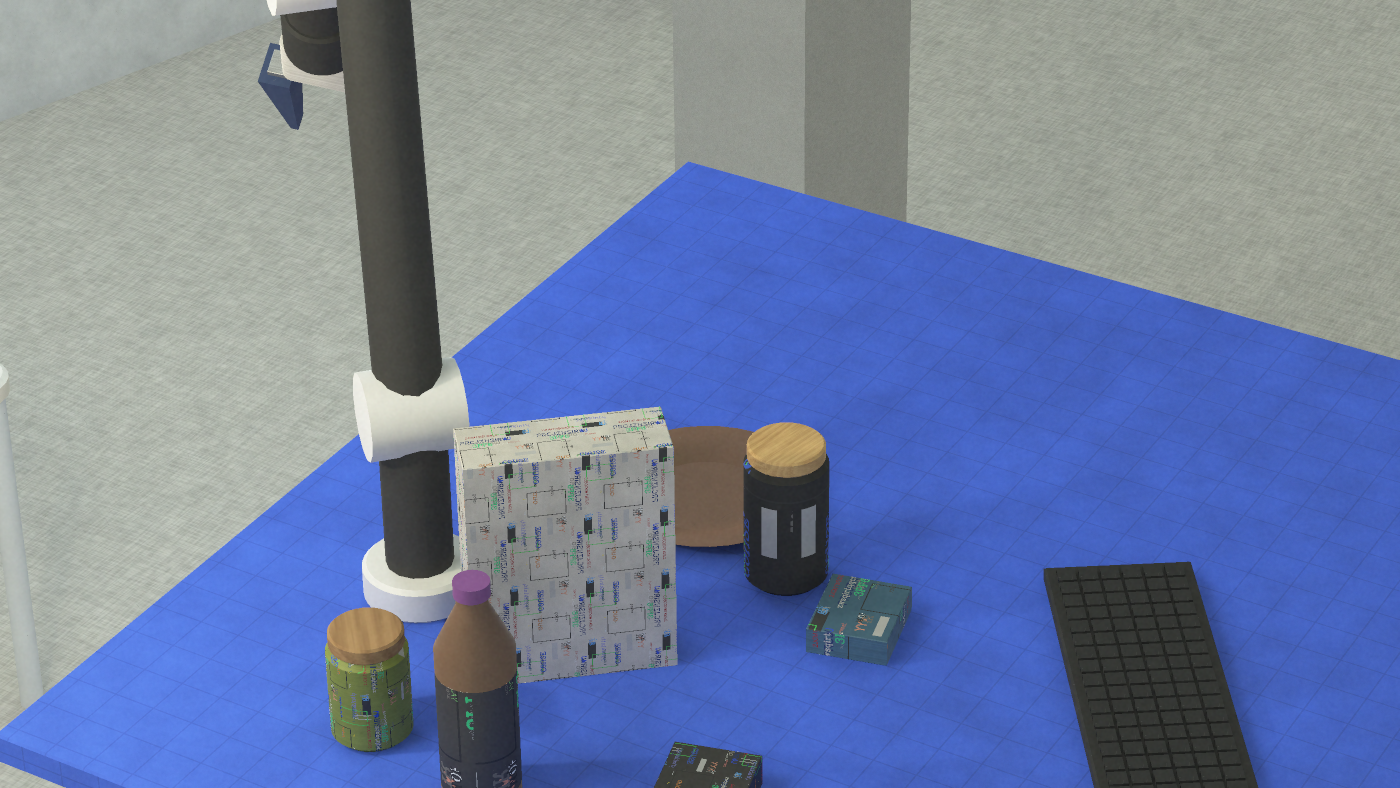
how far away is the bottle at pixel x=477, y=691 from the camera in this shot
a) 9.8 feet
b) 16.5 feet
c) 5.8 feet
a)
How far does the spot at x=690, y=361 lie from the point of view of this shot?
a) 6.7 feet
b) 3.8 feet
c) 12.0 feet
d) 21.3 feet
c)
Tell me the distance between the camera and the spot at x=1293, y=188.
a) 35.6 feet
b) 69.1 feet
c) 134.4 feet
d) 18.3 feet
d)
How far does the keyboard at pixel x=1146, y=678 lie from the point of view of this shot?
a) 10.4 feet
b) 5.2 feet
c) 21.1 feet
a)
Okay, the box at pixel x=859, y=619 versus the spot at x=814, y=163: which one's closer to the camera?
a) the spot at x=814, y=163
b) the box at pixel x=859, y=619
b)
